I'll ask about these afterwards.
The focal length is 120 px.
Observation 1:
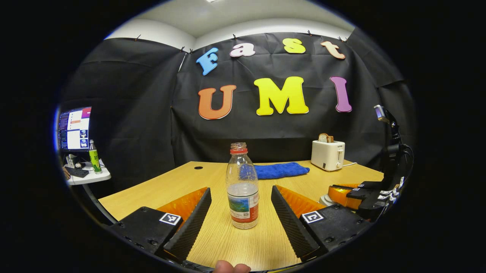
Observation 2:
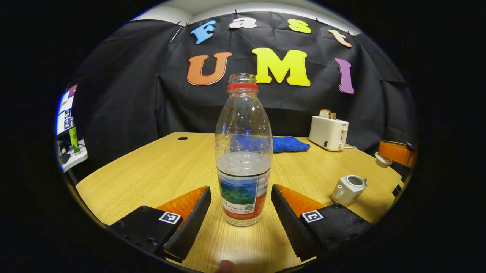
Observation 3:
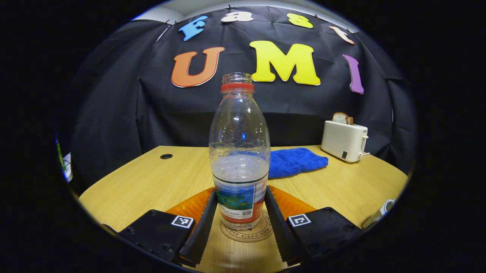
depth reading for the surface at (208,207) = 9.1 centimeters
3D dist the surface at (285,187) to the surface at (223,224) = 15.6 centimeters
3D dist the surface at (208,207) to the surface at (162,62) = 75.8 centimeters
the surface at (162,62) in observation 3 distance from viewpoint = 42.3 centimeters
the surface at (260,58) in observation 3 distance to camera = 41.8 centimeters
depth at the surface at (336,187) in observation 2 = 14.9 centimeters
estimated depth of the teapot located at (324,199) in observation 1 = 17.5 centimeters
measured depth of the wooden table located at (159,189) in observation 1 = 33.0 centimeters
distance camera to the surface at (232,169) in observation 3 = 9.2 centimeters
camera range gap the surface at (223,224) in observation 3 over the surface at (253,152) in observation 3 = 4.0 centimeters
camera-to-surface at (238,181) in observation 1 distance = 17.3 centimeters
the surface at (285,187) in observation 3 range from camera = 23.0 centimeters
